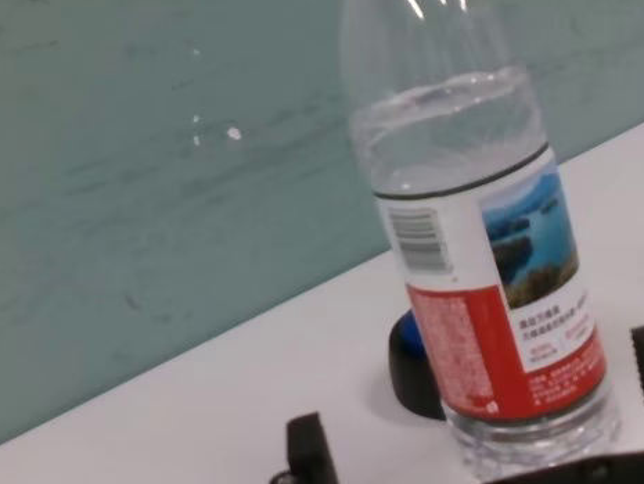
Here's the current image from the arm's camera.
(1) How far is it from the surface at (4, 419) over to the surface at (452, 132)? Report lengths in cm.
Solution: About 37.6 centimeters.
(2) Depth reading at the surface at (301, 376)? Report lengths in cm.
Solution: Depth: 47.3 centimeters.
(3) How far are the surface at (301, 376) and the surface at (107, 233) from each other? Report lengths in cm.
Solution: It comes to 16.0 centimeters.
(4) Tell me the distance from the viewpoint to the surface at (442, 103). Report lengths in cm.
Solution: Close to 27.2 centimeters.
